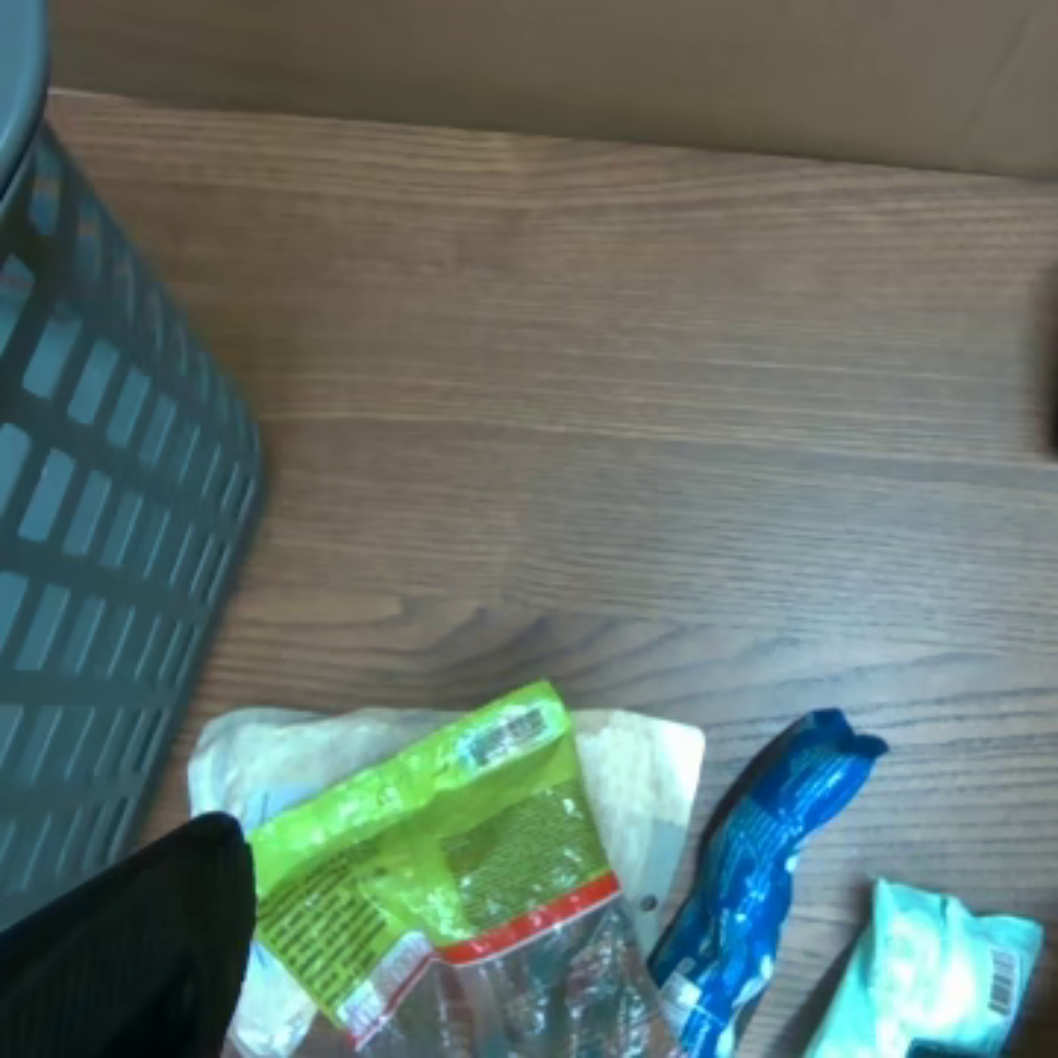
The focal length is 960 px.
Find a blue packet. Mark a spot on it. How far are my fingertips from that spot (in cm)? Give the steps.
Where the fingertips would meet: pixel (652, 870), depth ~ 9.5 cm
Blue packet: pixel (806, 777), depth ~ 39.4 cm
Ahead = object depth - fingertip depth = 39.4 - 9.5 = 29.9 cm
Right of the fingertips ~ 6.1 cm
Down from the fingertips ~ 6.7 cm
Total distance = sqrt(ahead**2 + right**2 + down**2) = sqrt(29.9**2 + 6.1**2 + 6.7**2) = 31.2 cm
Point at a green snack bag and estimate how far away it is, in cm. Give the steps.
Location: (445, 921)
Edges: (290, 970), (606, 867)
Span in pixels = sqrt((606 - 290)**2 + (970 - 867)**2) = 332 px
Real span ~ 11.9 cm
Distance = focal length * real span / span in pixels = 960 * 11.9 / 332 = 34.4 cm
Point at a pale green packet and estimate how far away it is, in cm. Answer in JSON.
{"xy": [941, 965], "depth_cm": 39.2}
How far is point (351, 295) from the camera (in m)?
0.494
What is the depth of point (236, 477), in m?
0.399
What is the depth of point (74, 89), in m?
0.523
